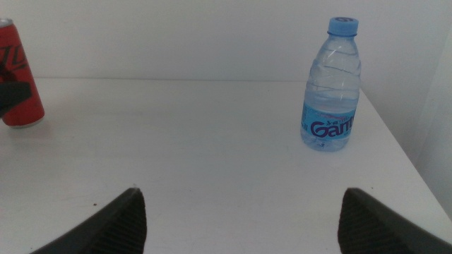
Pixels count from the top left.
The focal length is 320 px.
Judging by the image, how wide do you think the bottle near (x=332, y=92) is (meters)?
About 0.061 m.
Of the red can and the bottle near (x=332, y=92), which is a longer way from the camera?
The red can.
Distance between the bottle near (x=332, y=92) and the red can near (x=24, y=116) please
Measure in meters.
About 0.433 m.
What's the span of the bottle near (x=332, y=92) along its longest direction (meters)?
About 0.167 m.
